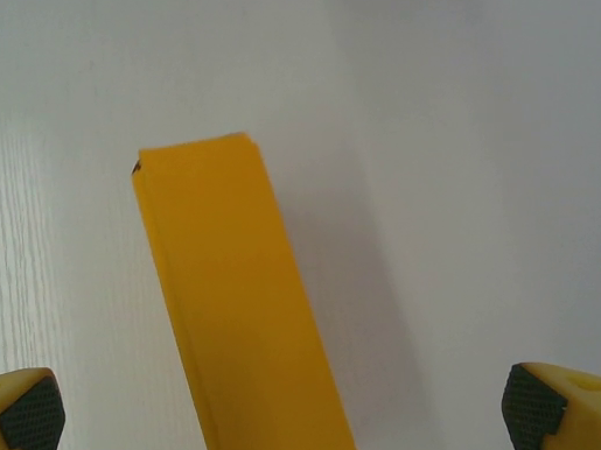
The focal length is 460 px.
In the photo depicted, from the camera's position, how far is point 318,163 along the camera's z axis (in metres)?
0.266

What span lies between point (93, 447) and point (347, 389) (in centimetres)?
13.0

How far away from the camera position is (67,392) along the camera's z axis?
22.2 centimetres

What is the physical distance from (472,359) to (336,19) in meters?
0.219

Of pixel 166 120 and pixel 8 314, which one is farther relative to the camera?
pixel 166 120

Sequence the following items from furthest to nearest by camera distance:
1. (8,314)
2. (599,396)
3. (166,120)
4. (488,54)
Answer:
1. (488,54)
2. (166,120)
3. (8,314)
4. (599,396)

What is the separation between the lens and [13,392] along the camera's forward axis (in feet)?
0.255

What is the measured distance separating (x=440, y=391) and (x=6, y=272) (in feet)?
0.784

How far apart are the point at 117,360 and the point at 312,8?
9.24 inches

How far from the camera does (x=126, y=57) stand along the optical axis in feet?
0.846

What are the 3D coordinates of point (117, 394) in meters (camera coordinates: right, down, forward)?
(-0.092, 0.085, 0.225)

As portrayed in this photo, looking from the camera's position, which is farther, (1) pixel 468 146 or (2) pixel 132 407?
(1) pixel 468 146

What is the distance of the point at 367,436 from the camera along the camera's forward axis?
9.63 inches

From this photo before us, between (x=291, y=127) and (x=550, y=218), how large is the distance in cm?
16.6

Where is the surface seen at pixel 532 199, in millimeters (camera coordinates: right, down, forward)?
(141, -15, 281)

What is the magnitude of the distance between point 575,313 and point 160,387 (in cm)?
23.8

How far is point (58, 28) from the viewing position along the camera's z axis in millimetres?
254

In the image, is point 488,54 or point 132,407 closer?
point 132,407

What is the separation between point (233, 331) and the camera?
140 mm

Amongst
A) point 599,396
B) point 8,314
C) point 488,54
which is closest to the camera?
point 599,396

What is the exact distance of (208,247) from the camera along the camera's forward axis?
0.143 metres

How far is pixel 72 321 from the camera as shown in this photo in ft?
0.747

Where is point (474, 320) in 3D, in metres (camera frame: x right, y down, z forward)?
(0.099, 0.054, 0.264)
